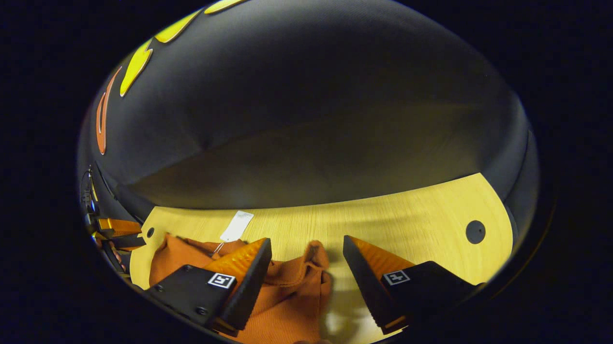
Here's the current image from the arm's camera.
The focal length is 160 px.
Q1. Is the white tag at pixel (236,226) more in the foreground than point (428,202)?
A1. no

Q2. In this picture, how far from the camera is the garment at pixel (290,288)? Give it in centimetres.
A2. 14.7 centimetres, roughly.

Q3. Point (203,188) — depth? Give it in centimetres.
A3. The depth is 23.7 centimetres.

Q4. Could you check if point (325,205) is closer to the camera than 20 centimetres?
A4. no

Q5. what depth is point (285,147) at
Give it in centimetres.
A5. Somewhere near 16.9 centimetres.

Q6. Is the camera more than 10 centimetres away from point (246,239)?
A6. yes

